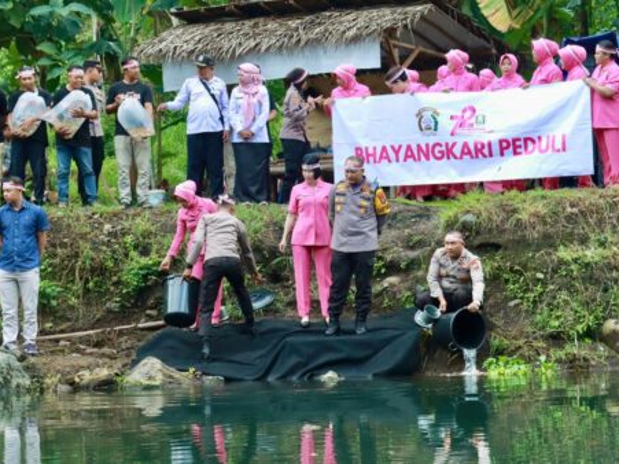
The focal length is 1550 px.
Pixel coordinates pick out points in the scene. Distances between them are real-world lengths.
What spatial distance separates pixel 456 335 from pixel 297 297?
204 cm

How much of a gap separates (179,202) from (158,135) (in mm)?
4627

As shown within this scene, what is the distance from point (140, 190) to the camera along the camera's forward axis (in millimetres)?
19502

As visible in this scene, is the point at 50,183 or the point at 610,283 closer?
the point at 610,283

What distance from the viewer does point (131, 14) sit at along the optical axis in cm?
2143

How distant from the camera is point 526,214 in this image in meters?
17.1

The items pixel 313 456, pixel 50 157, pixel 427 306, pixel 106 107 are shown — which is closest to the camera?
pixel 313 456

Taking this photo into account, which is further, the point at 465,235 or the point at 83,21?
the point at 83,21

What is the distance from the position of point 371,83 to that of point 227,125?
4250 mm

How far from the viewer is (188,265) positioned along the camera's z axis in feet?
54.7

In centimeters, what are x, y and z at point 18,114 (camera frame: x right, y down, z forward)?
(-353, -143, 1890)

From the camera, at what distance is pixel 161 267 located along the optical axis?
56.6ft

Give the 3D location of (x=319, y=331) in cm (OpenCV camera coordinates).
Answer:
(10, 105, 1641)

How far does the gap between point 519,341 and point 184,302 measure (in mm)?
3611

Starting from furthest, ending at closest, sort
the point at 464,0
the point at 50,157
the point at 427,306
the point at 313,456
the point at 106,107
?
1. the point at 50,157
2. the point at 464,0
3. the point at 106,107
4. the point at 427,306
5. the point at 313,456

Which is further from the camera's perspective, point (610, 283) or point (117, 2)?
point (117, 2)

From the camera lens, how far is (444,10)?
21.4 meters

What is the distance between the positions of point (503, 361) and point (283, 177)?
5156 mm

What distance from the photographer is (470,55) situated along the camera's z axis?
2312 cm

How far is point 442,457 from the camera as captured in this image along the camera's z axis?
10332 millimetres

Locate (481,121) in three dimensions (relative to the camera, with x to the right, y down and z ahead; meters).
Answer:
(2.00, -1.29, 18.07)

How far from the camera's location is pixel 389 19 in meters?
19.8

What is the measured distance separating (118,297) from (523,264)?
4805mm
